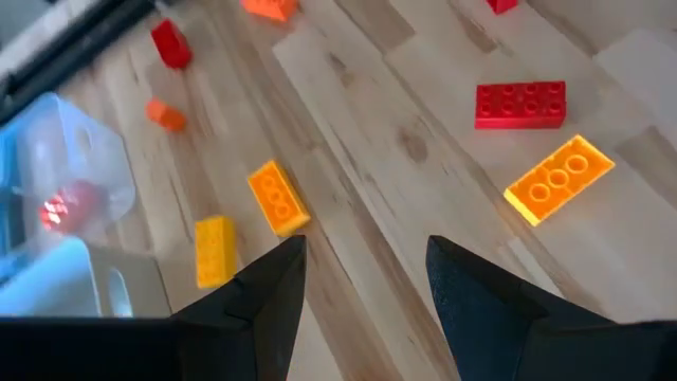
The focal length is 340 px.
What is the maximum extent of the yellow-orange block at pixel x=577, y=164? In m, please.
Answer:
Roughly 0.067 m
Can you tell how far the red block at pixel x=525, y=106 is from the camera? In m, please.
Answer:
Roughly 0.259 m
gripper aperture needed for the yellow-orange block at pixel x=577, y=164? In m, please.
Answer:
Roughly 0.033 m
Which has the larger distance to the camera, the yellow-orange block at pixel x=577, y=164 or the orange block at pixel x=163, y=114?
Answer:
The orange block
How wide does the hand have to open to take the red block at pixel x=525, y=106? In m, please.
Answer:
Roughly 0.034 m
